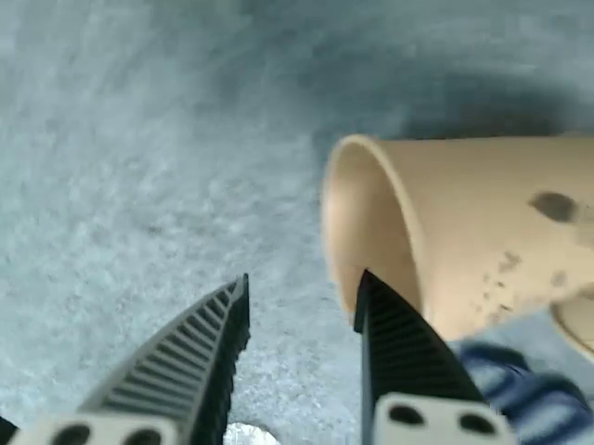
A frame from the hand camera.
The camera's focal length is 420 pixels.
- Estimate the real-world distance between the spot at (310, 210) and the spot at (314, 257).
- Looks like 2.7 cm.
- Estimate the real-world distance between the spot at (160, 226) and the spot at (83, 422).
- Looks like 16.5 cm.
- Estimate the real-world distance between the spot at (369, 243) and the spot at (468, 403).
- Looks like 10.8 cm.
